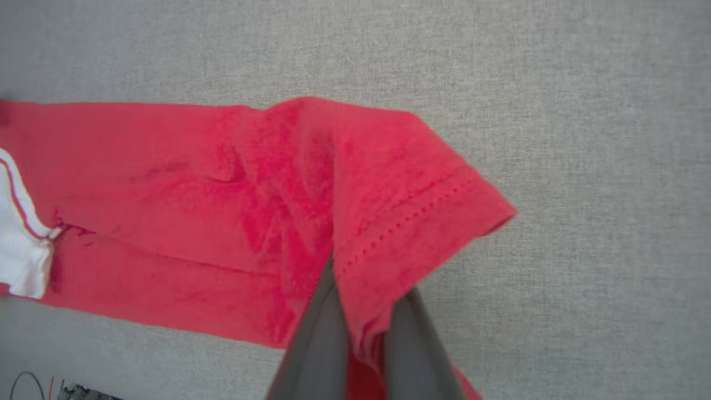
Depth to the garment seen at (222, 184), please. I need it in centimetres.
Close to 16.2 cm.
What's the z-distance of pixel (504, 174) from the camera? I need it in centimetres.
The depth is 13.5 cm.
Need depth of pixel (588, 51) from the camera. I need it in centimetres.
It's about 12.9 cm away.
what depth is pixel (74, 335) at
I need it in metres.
0.210 m.
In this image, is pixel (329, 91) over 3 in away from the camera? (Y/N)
Y
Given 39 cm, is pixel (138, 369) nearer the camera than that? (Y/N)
Y
